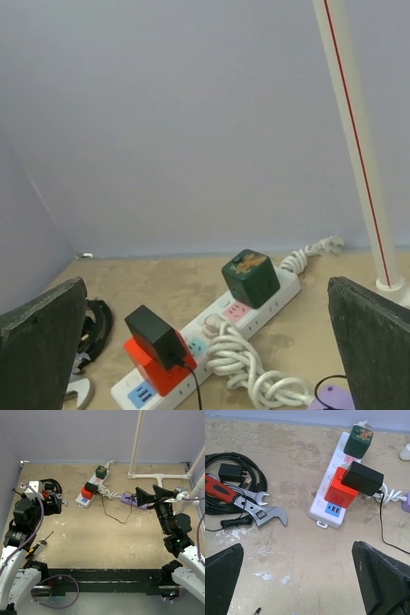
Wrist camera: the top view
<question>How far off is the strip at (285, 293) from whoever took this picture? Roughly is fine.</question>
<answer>60 centimetres</answer>
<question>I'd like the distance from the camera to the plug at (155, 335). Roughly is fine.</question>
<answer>45 centimetres</answer>
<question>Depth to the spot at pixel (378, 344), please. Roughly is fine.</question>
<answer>10 centimetres</answer>
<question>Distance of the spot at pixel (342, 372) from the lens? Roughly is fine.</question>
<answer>48 centimetres</answer>
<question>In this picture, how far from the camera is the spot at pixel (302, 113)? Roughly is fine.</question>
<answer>60 centimetres</answer>
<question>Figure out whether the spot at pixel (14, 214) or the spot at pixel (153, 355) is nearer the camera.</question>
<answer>the spot at pixel (153, 355)</answer>
